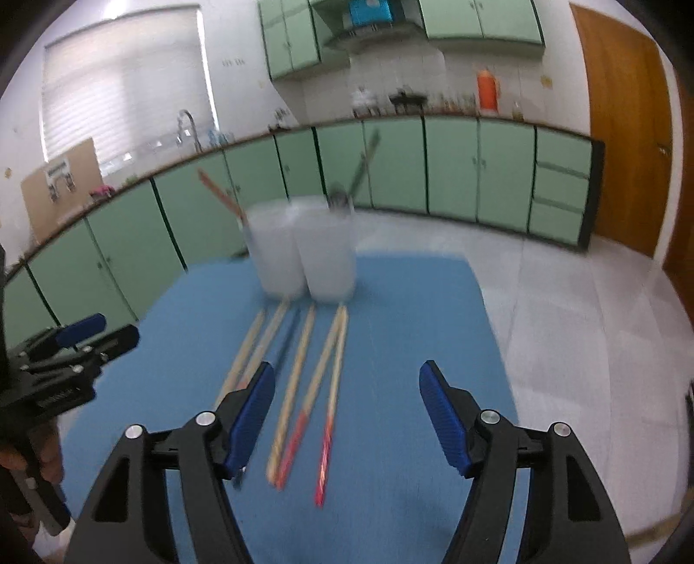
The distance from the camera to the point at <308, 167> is 1977 mm.
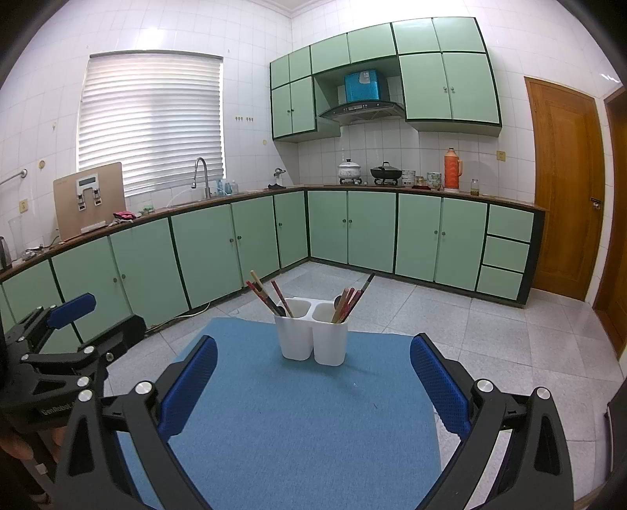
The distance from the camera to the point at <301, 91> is 2004 mm.
